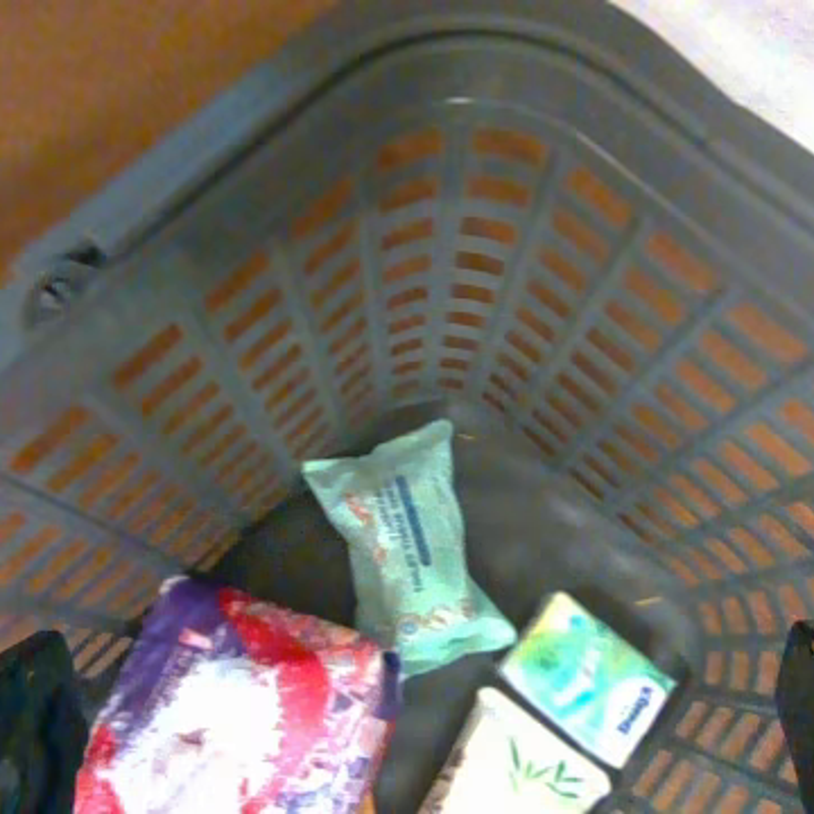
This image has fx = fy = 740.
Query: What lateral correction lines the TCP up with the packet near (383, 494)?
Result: To line the gripper up with the packet near (383, 494), it needs to move 2.7 cm left.
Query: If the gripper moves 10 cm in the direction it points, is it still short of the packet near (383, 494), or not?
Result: Yes.
